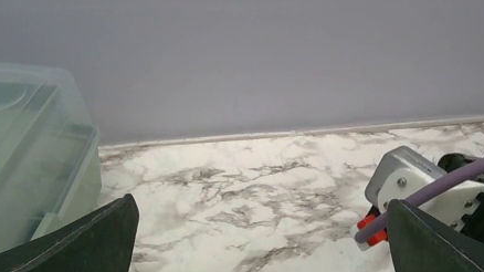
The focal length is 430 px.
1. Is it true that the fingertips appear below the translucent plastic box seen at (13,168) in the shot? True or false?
True.
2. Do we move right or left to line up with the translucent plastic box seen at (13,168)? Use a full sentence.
With the gripper as reference, the translucent plastic box seen at (13,168) sits to the left.
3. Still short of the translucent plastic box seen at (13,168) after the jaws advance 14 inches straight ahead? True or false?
false
